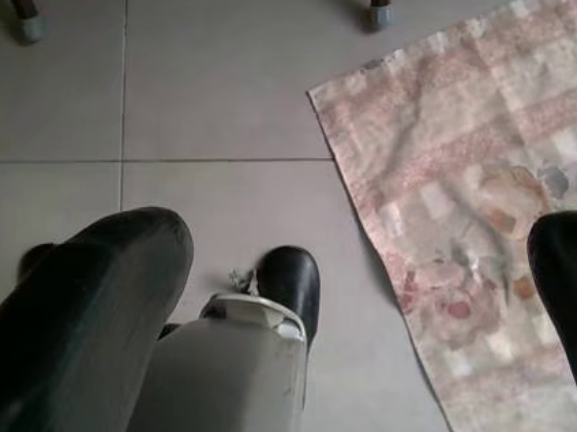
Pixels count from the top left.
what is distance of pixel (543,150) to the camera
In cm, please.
Somewhere near 59.5 centimetres.
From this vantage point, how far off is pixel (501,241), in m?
I'd estimate 0.601 metres.
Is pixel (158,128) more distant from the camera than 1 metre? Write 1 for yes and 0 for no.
0
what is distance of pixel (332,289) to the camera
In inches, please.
Roughly 24.6 inches from the viewpoint.
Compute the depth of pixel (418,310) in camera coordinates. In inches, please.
Estimated at 24.1 inches.
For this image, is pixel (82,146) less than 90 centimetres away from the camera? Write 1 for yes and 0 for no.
1
